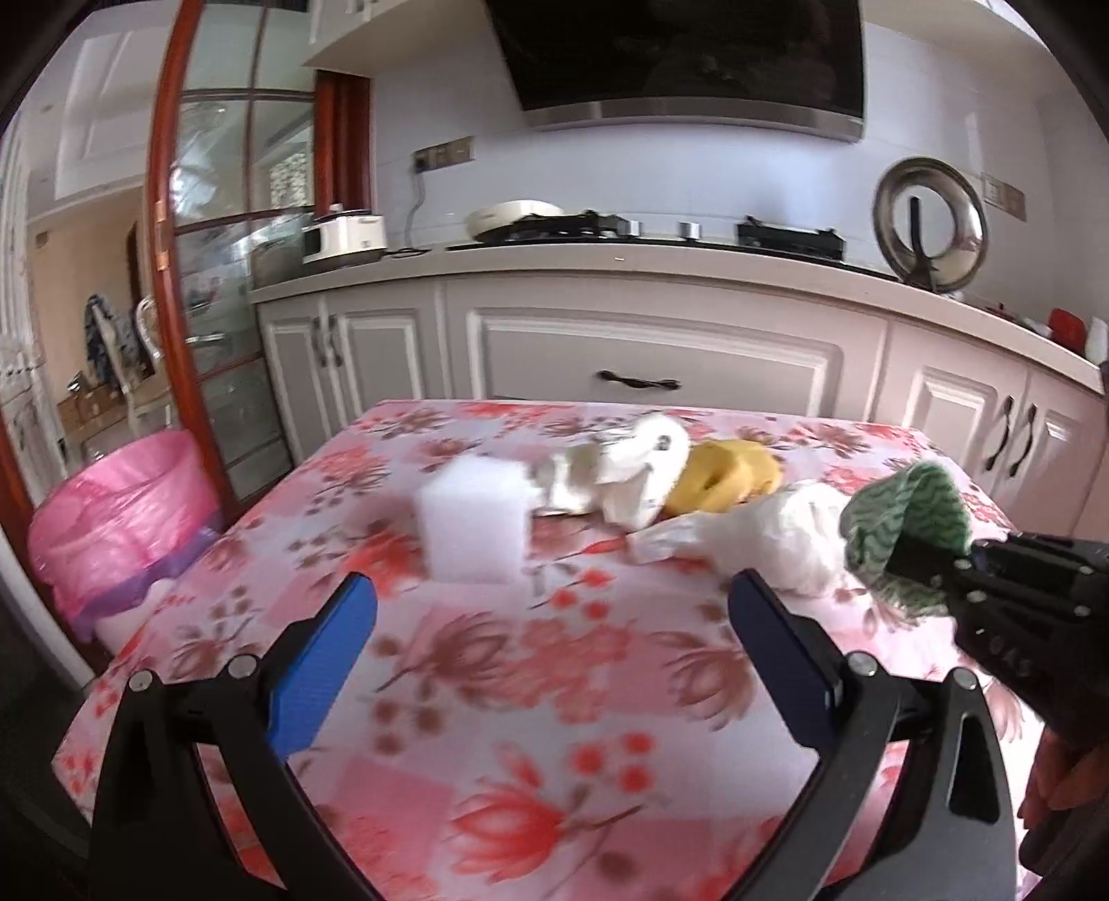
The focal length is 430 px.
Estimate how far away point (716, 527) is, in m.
0.251
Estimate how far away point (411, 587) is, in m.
0.262
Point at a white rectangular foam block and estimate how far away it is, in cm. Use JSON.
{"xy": [475, 508], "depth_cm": 23.8}
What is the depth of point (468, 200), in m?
1.188
